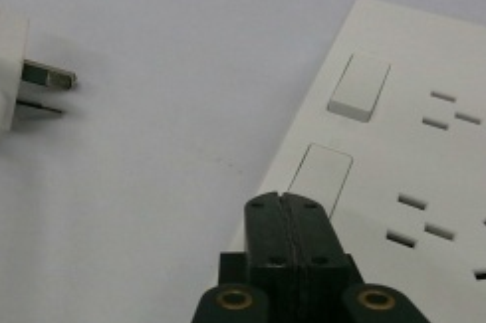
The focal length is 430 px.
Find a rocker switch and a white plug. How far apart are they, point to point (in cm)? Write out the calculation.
Rocker switch: at (324, 175), depth ≈ 12.6 cm
White plug: at (0, 48), depth ≈ 14.3 cm
Gap in the image plane ≈ 11.3 cm
Depth gap = 14.3 - 12.6 = 1.7 cm
Distance = sqrt(gap in the image plane^2 + depth gap^2) = sqrt(11.3^2 + 1.7^2) = 11.4 cm
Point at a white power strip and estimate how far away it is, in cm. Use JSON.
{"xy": [459, 173], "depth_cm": 12.6}
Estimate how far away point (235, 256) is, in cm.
8.9
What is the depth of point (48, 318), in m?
0.130
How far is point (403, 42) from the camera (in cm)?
15.5
